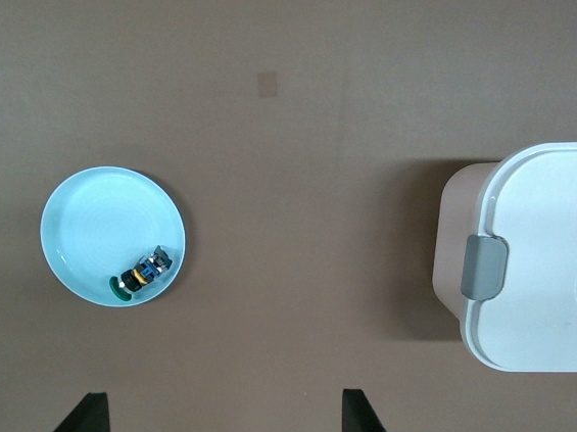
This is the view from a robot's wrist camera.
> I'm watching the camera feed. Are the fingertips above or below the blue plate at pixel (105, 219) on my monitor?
below
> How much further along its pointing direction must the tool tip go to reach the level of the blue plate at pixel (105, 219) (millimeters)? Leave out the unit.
362
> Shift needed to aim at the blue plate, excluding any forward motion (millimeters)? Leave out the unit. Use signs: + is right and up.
-184, +71
